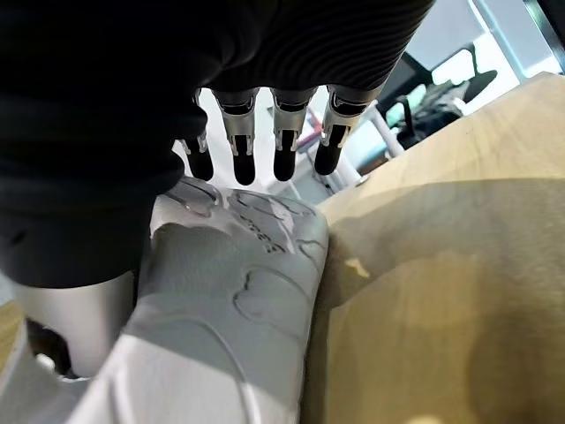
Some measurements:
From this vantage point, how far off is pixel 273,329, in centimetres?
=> approximately 7.4 centimetres
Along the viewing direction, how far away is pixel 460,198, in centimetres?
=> approximately 11.0 centimetres
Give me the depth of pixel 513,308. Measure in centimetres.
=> approximately 6.0 centimetres
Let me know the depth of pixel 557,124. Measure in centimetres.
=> approximately 11.1 centimetres
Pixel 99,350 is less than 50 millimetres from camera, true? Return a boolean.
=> false
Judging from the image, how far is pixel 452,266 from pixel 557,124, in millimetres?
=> approximately 87 millimetres
